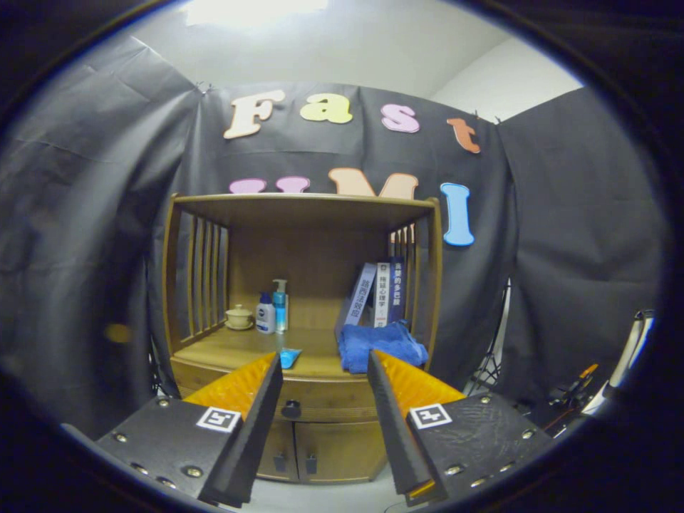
**Question:** How far does the camera sit from the drawer knob at column 291, row 409?
[A] 0.15 meters [B] 0.31 meters
**Answer:** B

**Question:** How far does the camera sit from the cabinet at column 304, row 334?
[A] 0.64 meters [B] 0.16 meters [C] 0.32 meters [D] 0.08 meters
**Answer:** A

**Question:** How far does the camera sit from the books at column 380, row 292?
[A] 0.32 meters [B] 1.06 meters [C] 0.58 meters [D] 1.92 meters
**Answer:** C

